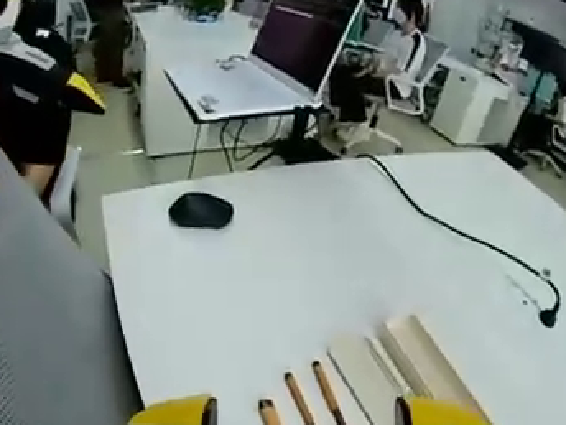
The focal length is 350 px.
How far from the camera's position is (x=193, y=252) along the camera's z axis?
0.481 metres

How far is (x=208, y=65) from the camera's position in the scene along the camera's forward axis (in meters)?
0.873

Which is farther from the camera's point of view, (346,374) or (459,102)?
(459,102)

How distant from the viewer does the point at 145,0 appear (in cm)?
360.2

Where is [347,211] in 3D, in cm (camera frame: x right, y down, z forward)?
(11.6, -0.2, 61.8)

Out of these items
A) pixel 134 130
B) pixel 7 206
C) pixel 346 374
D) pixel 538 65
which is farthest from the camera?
pixel 538 65

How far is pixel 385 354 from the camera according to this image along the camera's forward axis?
384 mm

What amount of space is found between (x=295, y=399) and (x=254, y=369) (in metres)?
0.056

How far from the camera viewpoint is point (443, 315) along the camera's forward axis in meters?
0.448

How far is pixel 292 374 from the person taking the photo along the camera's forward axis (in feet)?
1.137

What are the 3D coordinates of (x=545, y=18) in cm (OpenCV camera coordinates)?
(435.8, -348.0, 399.0)

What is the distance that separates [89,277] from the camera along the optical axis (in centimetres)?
39.5

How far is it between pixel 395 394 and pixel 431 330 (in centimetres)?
12.2

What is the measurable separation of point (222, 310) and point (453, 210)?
540mm

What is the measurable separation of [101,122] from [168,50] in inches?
44.03

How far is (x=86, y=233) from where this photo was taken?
154.7 cm

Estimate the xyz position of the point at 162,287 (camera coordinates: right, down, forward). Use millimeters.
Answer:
(-157, 94, 424)

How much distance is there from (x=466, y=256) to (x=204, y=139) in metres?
2.080

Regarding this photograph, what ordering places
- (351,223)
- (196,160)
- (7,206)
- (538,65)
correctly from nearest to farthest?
(7,206) → (351,223) → (196,160) → (538,65)

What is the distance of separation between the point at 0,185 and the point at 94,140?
2.423 metres

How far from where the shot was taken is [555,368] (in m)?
0.378

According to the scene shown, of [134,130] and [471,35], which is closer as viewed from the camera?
[134,130]

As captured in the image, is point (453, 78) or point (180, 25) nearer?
point (180, 25)
